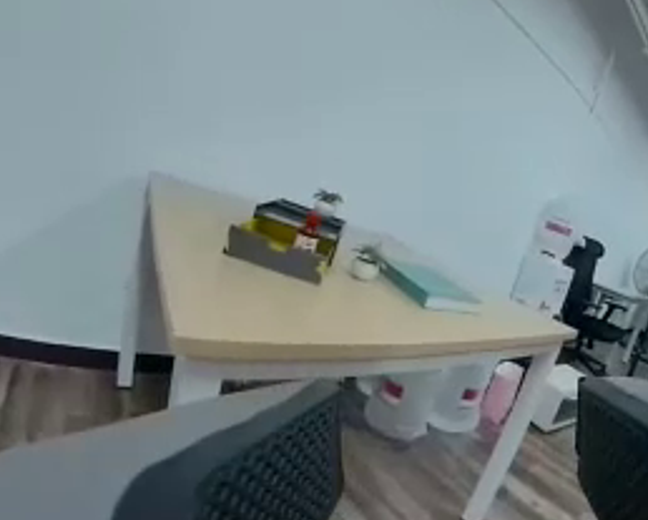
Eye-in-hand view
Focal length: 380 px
Q1. Is point x=317, y=347 nearer to the camera than point x=224, y=192, or the other way round? Reply in plain English.
A1. Going with point x=317, y=347.

Q2. From the camera's point of view, is point x=164, y=197 or point x=486, y=157 farther away? Reply in plain English.
A2. Point x=486, y=157 is further.

Q3. What is the direct line distance between point x=455, y=84 and point x=164, y=197? Reply in plain English.
A3. Somewhere around 1.46 meters.

Q4. Measured from the camera, is point x=217, y=38 farther than point x=455, y=84? Answer yes or no.
A4. No

